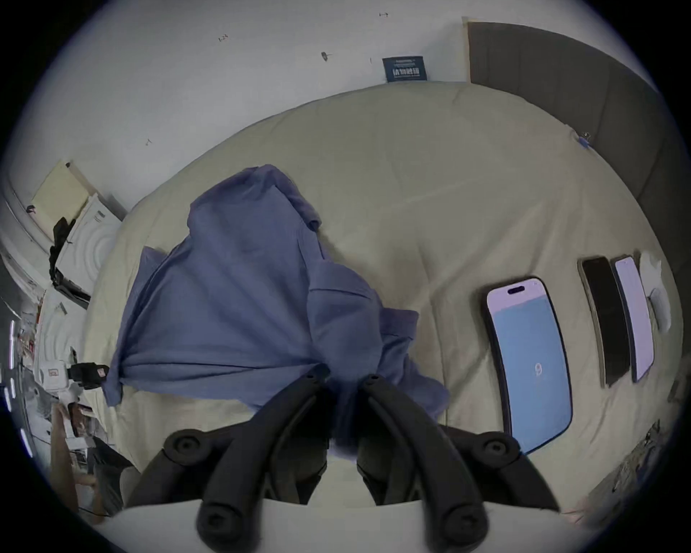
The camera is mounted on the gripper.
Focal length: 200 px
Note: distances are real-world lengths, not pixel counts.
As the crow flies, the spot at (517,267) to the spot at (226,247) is 0.309 m.
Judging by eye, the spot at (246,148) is 0.459 m from the camera.
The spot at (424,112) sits 0.318 m from the camera.
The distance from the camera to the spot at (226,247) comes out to 0.216 m.
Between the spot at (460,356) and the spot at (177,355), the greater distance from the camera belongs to the spot at (177,355).
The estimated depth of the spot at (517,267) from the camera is 0.144 m.
